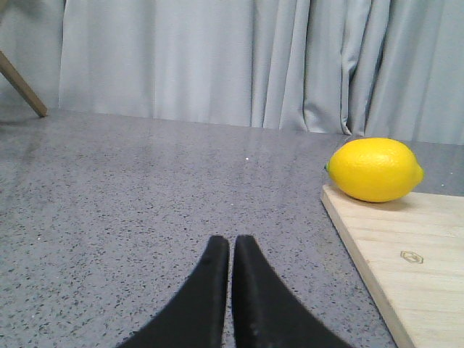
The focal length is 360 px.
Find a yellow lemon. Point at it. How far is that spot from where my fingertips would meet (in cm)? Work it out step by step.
Where the fingertips would meet: at (231, 260), depth: about 11.6 cm
Yellow lemon: at (375, 169), depth: about 33.9 cm
Ahead = object depth - fingertip depth = 33.9 - 11.6 = 22.3 cm
Right of the fingertips: about 13.5 cm
Down from the fingertips: about -2.4 cm
Straight-line distance = sqrt(ahead^2 + right^2 + down^2) = sqrt(22.3^2 + 13.5^2 + (-2.4)^2) = 26.2 cm
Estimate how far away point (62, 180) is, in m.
0.396
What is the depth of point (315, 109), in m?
0.708
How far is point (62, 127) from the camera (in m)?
0.577
